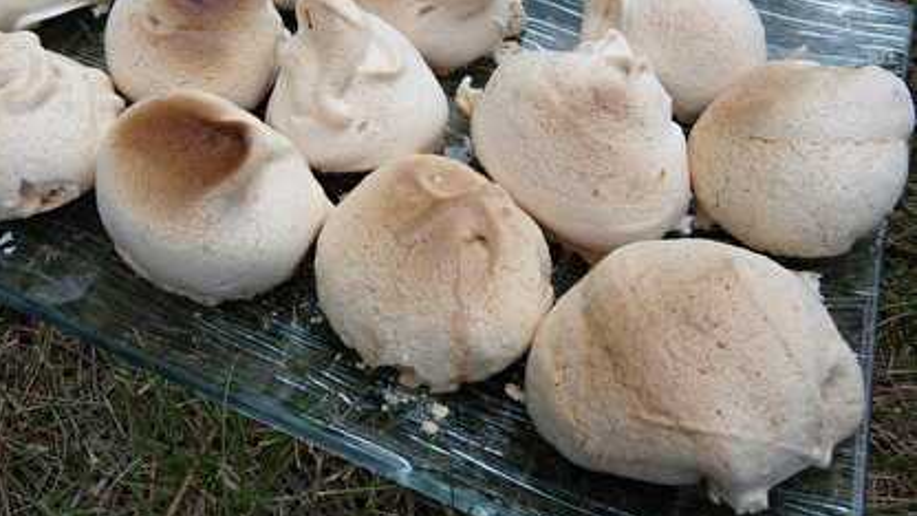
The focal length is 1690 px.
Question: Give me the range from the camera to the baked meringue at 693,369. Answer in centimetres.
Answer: 37.7 centimetres.

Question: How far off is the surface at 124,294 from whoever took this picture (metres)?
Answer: 0.437 metres.

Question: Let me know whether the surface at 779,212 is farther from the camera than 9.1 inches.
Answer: Yep.

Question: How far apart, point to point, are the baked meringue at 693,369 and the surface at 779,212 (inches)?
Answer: 2.6 inches.

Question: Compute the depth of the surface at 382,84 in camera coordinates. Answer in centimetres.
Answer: 43.7 centimetres.

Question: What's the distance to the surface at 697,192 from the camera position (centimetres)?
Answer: 43.8 centimetres.

